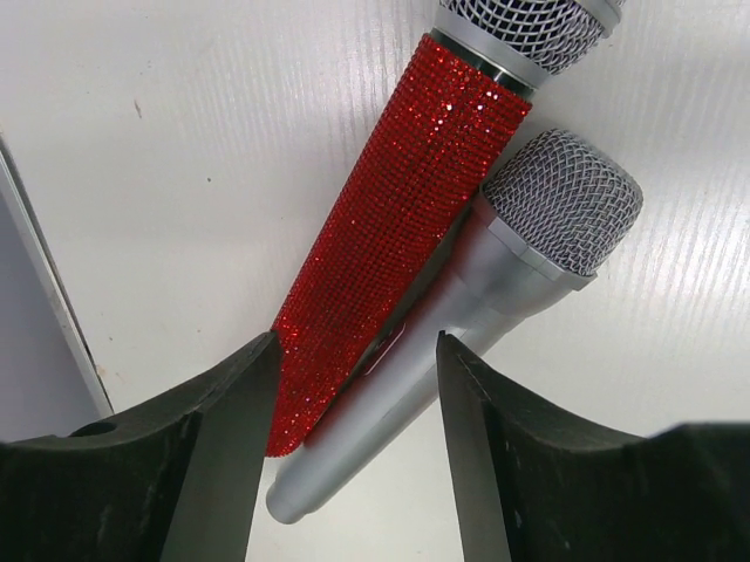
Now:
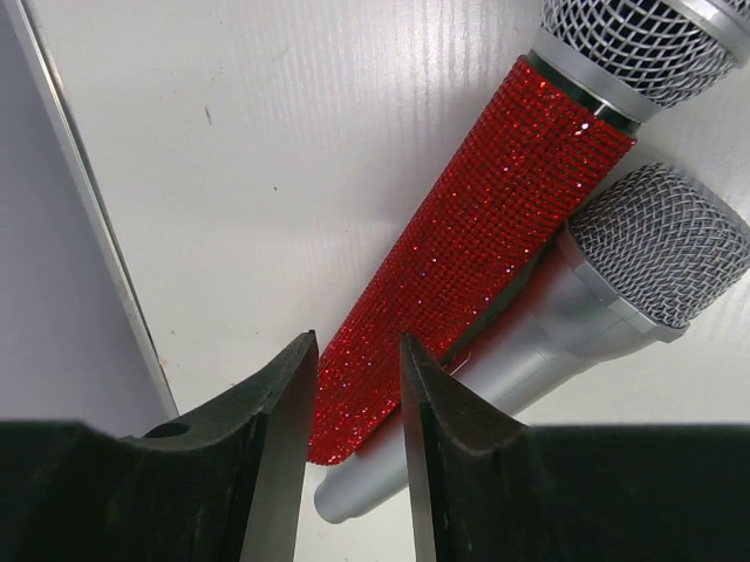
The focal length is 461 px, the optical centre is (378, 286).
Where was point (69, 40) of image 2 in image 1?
out of view
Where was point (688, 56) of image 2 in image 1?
[559, 20]
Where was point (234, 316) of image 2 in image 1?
[175, 316]
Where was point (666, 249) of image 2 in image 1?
[564, 199]
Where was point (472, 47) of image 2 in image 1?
[386, 35]
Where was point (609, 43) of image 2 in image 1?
[494, 11]
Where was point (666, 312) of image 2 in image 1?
[571, 258]
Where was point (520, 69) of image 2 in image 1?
[426, 45]
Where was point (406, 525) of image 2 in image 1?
[362, 522]
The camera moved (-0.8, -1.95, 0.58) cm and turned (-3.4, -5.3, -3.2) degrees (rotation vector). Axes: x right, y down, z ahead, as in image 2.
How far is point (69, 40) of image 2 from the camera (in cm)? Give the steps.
Match in image 1: out of view, so can't triangulate
Depth by eye ≈ 18.5 cm
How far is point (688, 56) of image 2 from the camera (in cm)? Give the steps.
Match in image 1: (559, 20)
Lens distortion: small
With the camera's turn undone = (559, 20) rotated by (3.4, 5.3, 3.2) degrees = (635, -18)
Disparity in y = -18 − 56 = -74 px
Pixels from centre = -18 − 286 = -304 px
Depth = (focal length × move down − pixels from centre × move ahead) / disparity = (461 × (-1.95) − (-304) × 0.58) / (-74) = (-898.95 − (-176.32)) / (-74) = -722.63 / (-74) = 9.8 cm
